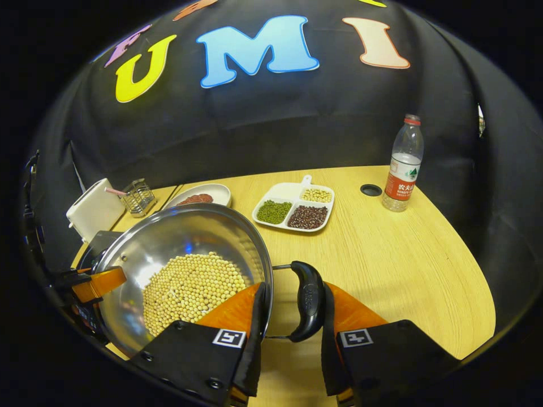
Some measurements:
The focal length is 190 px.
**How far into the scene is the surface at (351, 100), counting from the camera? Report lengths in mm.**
around 422 mm

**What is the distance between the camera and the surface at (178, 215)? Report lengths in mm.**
around 266 mm

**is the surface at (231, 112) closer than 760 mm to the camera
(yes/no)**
yes

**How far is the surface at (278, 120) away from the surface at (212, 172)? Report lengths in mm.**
around 307 mm

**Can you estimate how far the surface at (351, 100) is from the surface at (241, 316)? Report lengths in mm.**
around 597 mm

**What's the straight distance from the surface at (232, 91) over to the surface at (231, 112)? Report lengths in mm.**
around 78 mm

